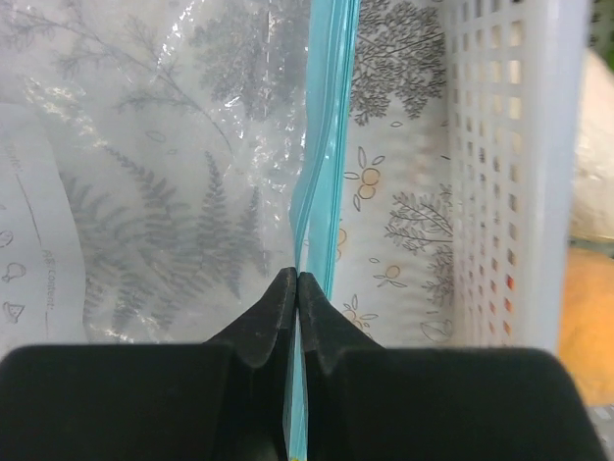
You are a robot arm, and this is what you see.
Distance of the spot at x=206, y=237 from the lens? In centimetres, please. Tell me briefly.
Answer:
The distance between the lens and the spot at x=206, y=237 is 18.9 cm.
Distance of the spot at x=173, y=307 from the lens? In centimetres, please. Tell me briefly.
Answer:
The distance between the lens and the spot at x=173, y=307 is 19.7 cm.
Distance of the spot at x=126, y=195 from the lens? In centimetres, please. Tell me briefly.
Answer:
The distance between the lens and the spot at x=126, y=195 is 17.3 cm.
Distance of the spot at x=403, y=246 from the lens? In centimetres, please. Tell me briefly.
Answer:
The distance between the lens and the spot at x=403, y=246 is 21.6 cm.
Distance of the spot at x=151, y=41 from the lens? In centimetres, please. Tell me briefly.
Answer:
The distance between the lens and the spot at x=151, y=41 is 15.6 cm.
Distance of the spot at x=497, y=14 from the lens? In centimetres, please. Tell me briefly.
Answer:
The distance between the lens and the spot at x=497, y=14 is 12.0 cm.
